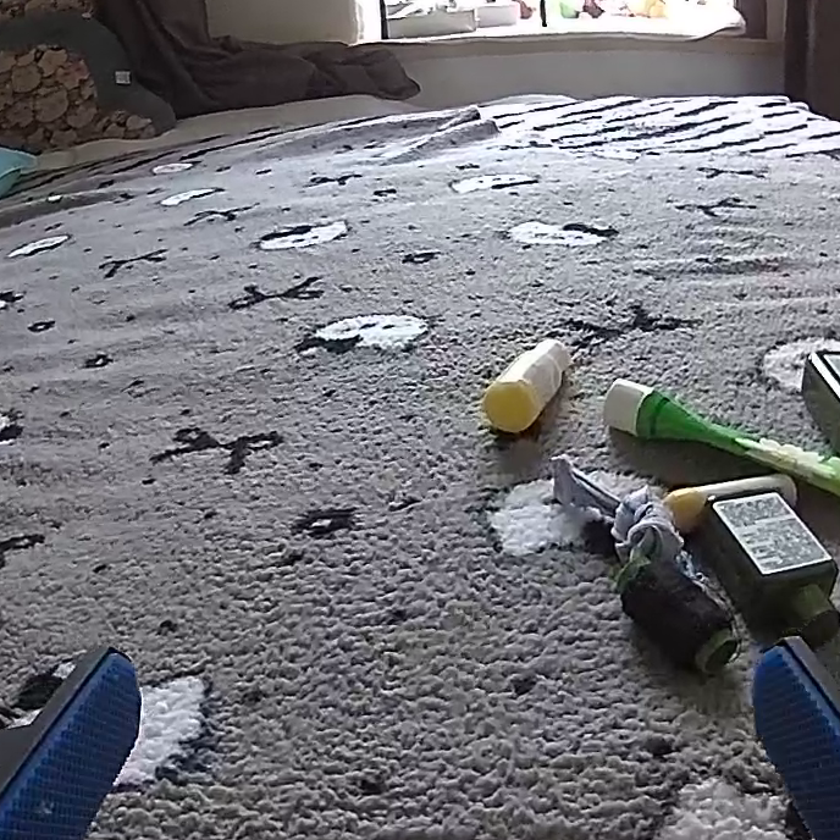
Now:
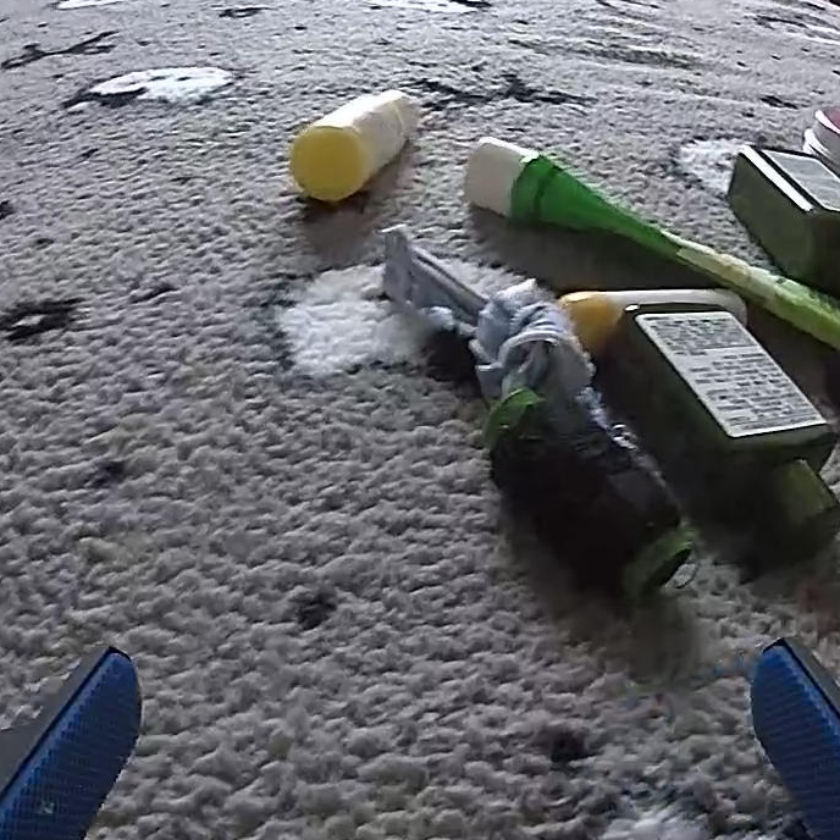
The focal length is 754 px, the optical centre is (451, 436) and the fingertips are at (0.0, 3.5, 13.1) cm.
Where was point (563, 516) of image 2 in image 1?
[661, 627]
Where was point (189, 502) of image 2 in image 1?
[447, 631]
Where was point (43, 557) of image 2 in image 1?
[360, 663]
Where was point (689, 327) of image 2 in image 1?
[746, 507]
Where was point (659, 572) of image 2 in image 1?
[716, 655]
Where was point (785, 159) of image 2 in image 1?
[839, 360]
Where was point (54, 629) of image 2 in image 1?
[372, 700]
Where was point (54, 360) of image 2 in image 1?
[346, 549]
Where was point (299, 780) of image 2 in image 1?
[516, 768]
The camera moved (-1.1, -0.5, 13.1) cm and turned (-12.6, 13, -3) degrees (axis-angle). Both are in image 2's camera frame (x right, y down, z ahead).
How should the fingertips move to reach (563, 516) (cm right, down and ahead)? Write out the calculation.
Same point in image 1: (661, 627)
Lens distortion: too large to triangulate
Estimated depth ~ 16.2 cm
Right of the camera = (x - centre x) * depth / focal length = (563 - 451) * 16.2 / 754 = 2.4 cm
Down from the camera = (y - centre y) * depth / focal length = (516 - 436) * 16.2 / 754 = 1.7 cm
From the fingertips = (right, down, depth) - fingertips = (2.4, 1.7, 16.2) - (0.0, 3.5, 13.1) = (2.4, -1.8, 3.1) cm
Is that point where the fingertips would close? no
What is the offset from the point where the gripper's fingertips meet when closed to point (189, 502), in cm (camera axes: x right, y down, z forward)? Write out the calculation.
Same point in image 1: (447, 631)
Lens distortion: too large to triangulate
Estimated depth ~ 16.8 cm
Right of the camera ~ -6.1 cm
Down from the camera ~ 1.5 cm
From the fingertips = (right, down, depth) - fingertips = (-6.1, 1.5, 16.8) - (0.0, 3.5, 13.1) = (-6.1, -2.0, 3.7) cm
Is that point where the fingertips would close? no
